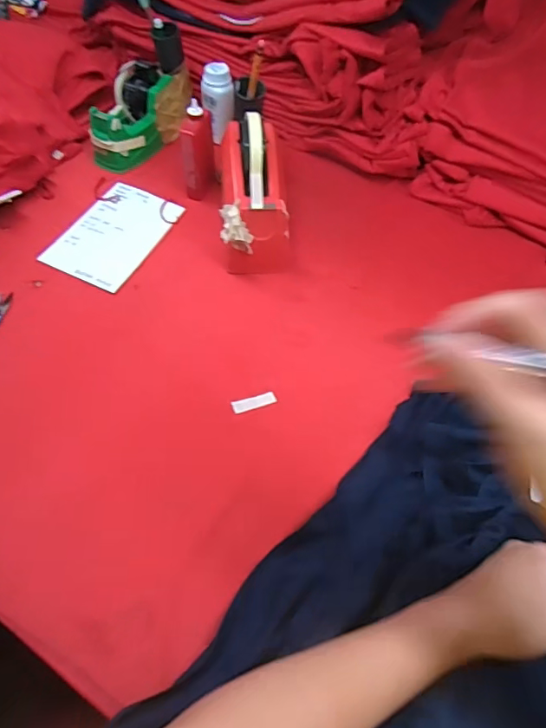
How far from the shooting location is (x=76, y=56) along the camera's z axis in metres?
0.74

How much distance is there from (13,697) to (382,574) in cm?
127.3

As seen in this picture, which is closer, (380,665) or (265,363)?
(380,665)

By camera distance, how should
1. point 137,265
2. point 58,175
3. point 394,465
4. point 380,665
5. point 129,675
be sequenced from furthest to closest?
point 58,175, point 137,265, point 394,465, point 129,675, point 380,665

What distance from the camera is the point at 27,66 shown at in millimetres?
692

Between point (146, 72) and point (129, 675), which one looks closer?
point (129, 675)

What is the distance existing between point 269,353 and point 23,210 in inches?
14.79

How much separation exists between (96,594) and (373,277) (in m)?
0.45

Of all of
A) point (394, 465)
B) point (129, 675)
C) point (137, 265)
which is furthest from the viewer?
point (137, 265)

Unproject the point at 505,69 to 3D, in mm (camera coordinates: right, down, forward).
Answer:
(293, -370, 619)

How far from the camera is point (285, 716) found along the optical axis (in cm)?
26.6

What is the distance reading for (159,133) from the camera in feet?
2.29

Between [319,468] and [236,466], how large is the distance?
0.08m

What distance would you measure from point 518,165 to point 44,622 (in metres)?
0.70

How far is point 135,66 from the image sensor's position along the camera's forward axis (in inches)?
26.18

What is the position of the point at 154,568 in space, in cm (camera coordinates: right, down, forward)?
(-10.3, 17.8, 42.6)

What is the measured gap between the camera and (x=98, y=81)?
2.474 ft

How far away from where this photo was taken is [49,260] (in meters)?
0.59

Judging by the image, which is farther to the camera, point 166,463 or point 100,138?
point 100,138

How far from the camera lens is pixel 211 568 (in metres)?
0.43

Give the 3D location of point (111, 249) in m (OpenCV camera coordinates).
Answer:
(-0.201, -0.143, 0.611)

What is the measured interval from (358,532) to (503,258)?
457 mm

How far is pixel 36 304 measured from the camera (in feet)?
1.84
